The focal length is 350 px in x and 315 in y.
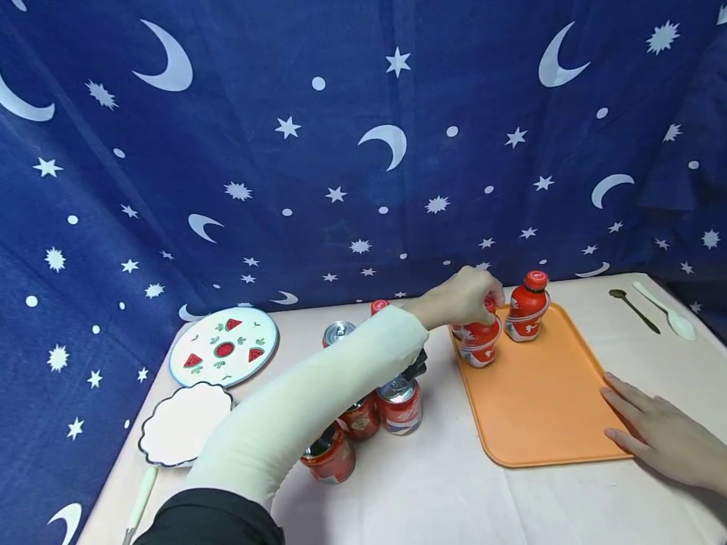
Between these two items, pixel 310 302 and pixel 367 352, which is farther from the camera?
pixel 310 302

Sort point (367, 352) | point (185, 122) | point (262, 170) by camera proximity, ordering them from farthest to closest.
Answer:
point (262, 170), point (185, 122), point (367, 352)

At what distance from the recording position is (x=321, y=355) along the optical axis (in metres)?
0.369

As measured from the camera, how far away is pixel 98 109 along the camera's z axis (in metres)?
0.414

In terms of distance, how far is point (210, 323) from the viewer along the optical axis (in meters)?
0.751

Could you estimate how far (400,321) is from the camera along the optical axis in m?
0.388

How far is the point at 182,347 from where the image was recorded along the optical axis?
71.4cm

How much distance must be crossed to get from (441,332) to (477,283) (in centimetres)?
26.2

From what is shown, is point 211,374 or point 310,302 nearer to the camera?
point 211,374

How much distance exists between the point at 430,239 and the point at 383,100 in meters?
0.255

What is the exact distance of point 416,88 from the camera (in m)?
0.393

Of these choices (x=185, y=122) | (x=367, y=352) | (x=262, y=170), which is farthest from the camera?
(x=262, y=170)

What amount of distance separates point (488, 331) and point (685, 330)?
38.1cm

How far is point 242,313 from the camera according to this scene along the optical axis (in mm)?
765

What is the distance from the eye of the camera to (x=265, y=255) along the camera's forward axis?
59.9 centimetres

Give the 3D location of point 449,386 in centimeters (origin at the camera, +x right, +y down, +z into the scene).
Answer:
(14.7, 21.5, 59.1)

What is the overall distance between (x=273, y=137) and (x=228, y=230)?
194mm

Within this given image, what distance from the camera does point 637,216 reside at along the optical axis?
58.9cm

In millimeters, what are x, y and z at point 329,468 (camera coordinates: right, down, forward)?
(-43, 273, 442)

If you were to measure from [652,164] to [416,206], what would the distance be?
0.361 m

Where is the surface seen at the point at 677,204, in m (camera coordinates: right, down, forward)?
(0.502, -0.120, 0.549)

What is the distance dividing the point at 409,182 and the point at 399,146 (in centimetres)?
6.0
